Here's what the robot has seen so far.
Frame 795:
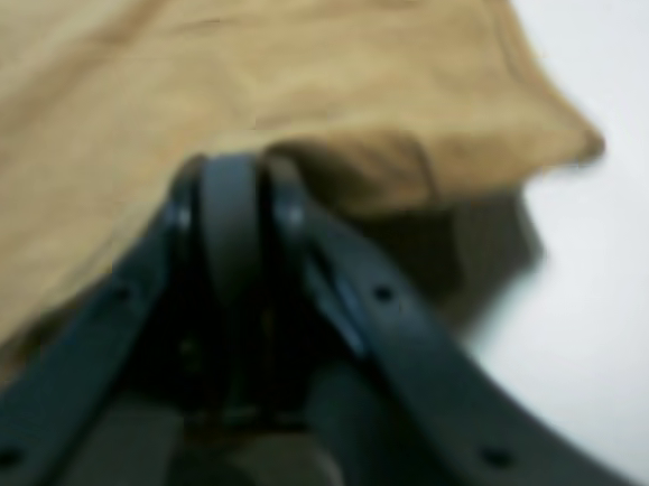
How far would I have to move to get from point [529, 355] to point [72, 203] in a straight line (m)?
0.192 m
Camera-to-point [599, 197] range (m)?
0.238 m
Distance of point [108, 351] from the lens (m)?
0.072 m
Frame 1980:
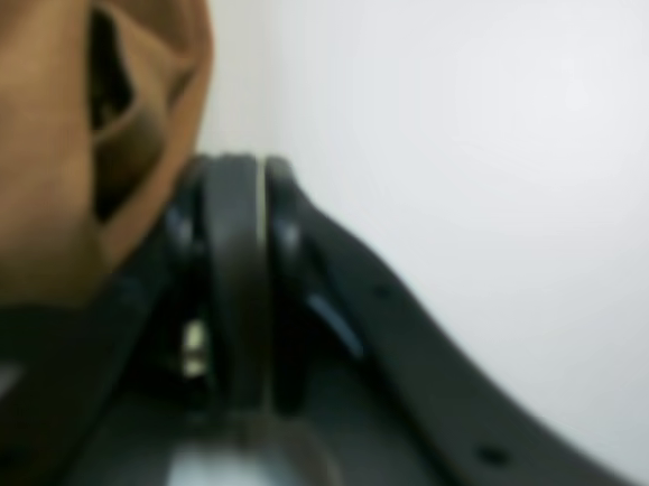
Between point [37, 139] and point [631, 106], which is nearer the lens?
point [37, 139]
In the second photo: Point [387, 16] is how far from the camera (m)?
0.143 m
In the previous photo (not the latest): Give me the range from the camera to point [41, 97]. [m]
0.294 m
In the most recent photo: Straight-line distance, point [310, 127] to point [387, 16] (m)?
0.031 m
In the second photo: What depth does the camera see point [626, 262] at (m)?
0.131 m
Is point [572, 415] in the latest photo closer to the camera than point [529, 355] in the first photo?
yes
